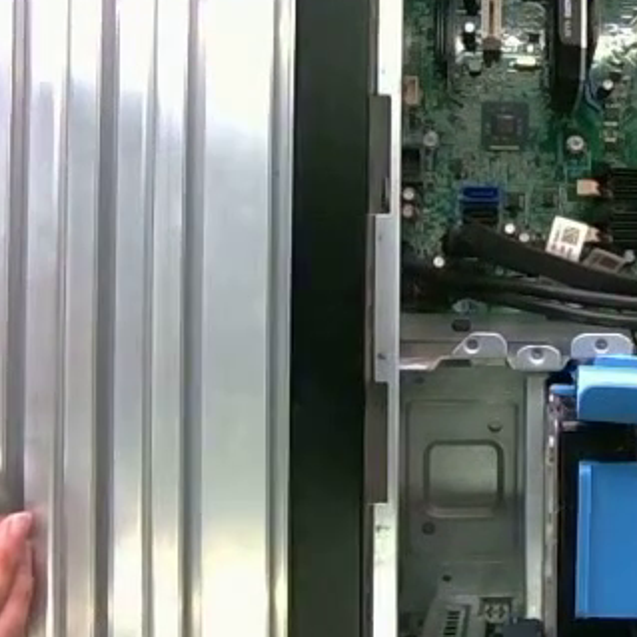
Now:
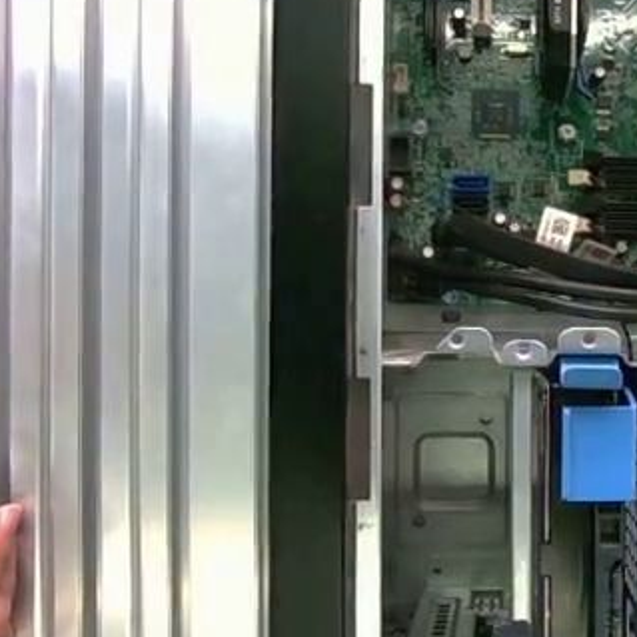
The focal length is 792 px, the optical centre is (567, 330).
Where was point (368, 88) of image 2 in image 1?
[386, 99]
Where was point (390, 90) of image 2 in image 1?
[403, 102]
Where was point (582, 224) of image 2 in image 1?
[591, 234]
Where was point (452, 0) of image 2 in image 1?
[462, 15]
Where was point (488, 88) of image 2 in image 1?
[497, 101]
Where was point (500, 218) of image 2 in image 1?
[509, 228]
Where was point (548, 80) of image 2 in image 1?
[556, 93]
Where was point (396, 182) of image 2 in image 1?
[408, 193]
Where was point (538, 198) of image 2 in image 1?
[546, 209]
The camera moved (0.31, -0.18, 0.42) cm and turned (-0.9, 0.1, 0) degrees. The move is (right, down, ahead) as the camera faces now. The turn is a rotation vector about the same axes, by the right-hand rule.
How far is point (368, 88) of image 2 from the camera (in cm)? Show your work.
In image 1: (386, 99)
Lens distortion: small
Corrected for the turn = (386, 99) rotated by (0.9, -0.1, 0) degrees = (384, 85)
Shift in x = 384 - 368 = 16 px
Pixels from centre = 384 - 567 = -183 px
Depth = (focal length * move right - pixels from centre * move ahead) / shift = (792 * 0.31 - (-183) * 0.42) / 16 = (245.52 - (-76.86)) / 16 = 322.38 / 16 = 20.1 cm
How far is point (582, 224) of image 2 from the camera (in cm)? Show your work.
In image 1: (591, 234)
Lens distortion: small
Corrected for the turn = (591, 234) rotated by (0.9, -0.1, 0) degrees = (590, 221)
Shift in x = 590 - 582 = 8 px, too small to triangulate
Depth by eye: about 34.5 cm
